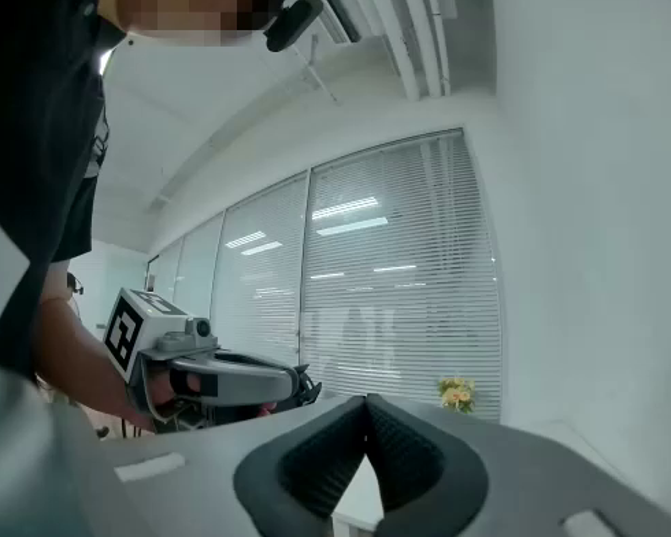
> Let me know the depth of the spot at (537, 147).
Approximately 76.3 centimeters.
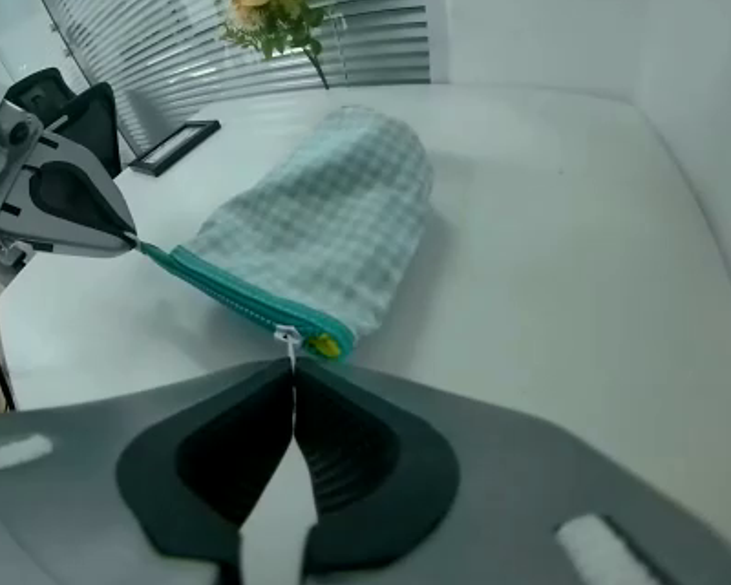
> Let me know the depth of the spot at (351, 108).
Approximately 19.8 centimeters.
